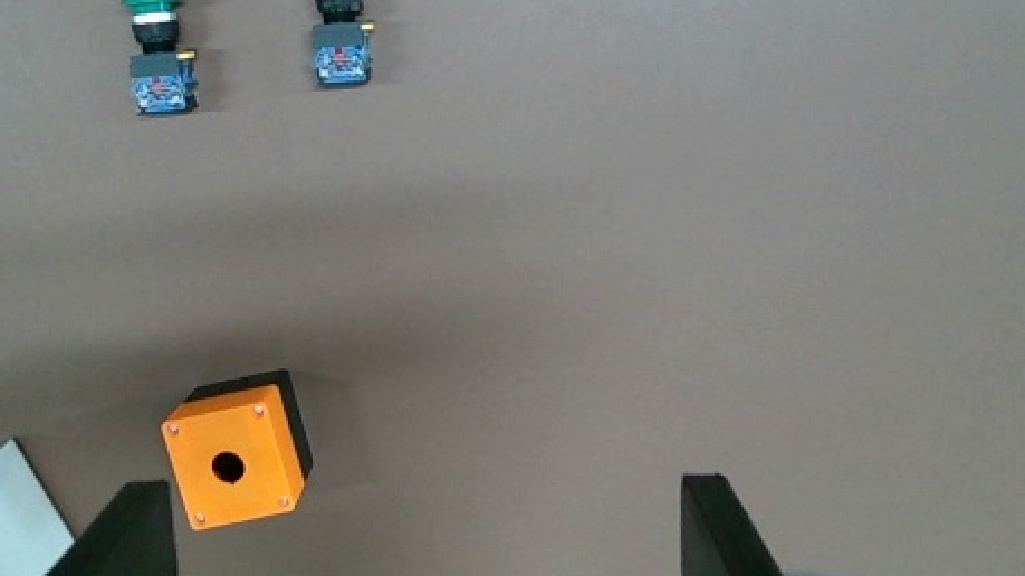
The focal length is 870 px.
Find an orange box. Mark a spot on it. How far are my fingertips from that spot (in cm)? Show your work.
Where the fingertips would meet: pixel (428, 492), depth ≈ 16.4 cm
Orange box: pixel (237, 452), depth ≈ 56.4 cm
Ahead = object depth - fingertip depth = 56.4 - 16.4 = 40.0 cm
Right of the fingertips ≈ -15.1 cm
Down from the fingertips ≈ 12.0 cm
Total distance = √(ahead² + right² + down²) = √(40.0² + (-15.1)² + 12.0²) = 44.4 cm
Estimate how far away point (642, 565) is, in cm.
63.7
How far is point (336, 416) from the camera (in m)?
0.63
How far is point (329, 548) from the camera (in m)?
0.64
